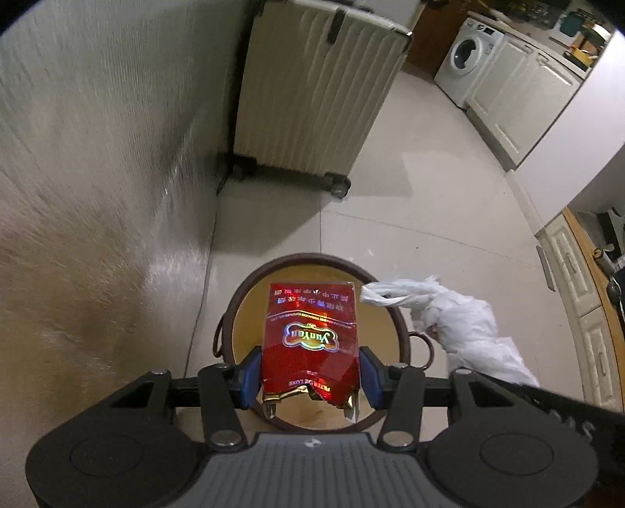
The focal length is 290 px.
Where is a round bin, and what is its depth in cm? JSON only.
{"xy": [249, 289], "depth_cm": 36.1}
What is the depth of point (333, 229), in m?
0.787
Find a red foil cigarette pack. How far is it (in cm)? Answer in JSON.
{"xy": [311, 332], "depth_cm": 14.7}
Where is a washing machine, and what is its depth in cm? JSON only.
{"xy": [467, 58], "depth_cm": 155.1}
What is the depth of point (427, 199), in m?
0.988
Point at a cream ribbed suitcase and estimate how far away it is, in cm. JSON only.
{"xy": [312, 90], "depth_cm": 55.6}
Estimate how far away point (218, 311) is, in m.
0.595
